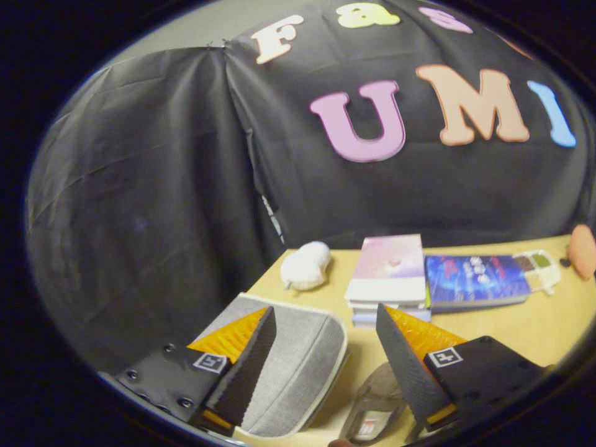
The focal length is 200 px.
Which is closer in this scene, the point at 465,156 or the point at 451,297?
the point at 451,297

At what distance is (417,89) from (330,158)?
469 mm

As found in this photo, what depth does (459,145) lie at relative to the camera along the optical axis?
477mm

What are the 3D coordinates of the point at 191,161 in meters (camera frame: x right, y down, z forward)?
(-0.417, -0.274, 0.676)

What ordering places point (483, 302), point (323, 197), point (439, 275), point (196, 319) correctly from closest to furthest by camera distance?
point (483, 302) < point (439, 275) < point (196, 319) < point (323, 197)

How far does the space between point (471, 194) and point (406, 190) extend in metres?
0.262

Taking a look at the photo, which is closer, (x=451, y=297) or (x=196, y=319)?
(x=451, y=297)

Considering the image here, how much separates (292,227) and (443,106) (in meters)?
0.921

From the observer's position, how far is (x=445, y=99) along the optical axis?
0.412m

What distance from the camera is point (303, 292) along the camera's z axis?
0.569 metres

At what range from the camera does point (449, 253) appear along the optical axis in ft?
1.479

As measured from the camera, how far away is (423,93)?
449 millimetres

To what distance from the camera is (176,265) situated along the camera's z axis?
611 mm

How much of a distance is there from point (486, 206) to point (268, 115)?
1020 millimetres

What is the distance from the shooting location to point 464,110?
1.287ft

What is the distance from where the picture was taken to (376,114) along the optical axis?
58.9 cm

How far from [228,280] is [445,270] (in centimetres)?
77.9

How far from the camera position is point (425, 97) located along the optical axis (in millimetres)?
453

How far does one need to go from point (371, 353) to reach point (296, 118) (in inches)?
36.79

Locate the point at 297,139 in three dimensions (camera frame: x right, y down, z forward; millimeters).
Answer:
(-12, -413, 807)

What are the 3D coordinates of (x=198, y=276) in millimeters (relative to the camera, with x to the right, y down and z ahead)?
(-378, 219, 678)

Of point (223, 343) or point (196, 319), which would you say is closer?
point (223, 343)

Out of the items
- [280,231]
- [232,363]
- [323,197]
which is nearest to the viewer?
[232,363]
